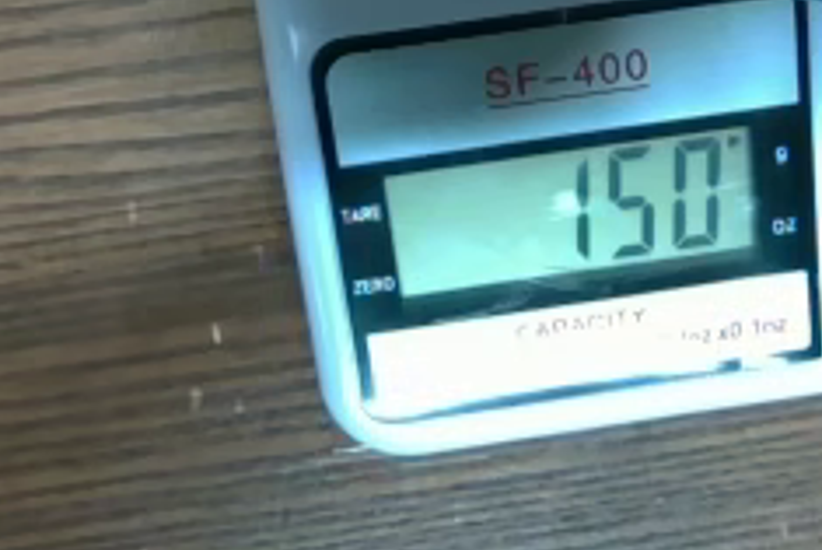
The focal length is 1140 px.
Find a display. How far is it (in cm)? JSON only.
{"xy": [641, 201], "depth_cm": 16.2}
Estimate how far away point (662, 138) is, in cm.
16.0
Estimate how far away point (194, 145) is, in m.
0.173
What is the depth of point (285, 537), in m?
0.184
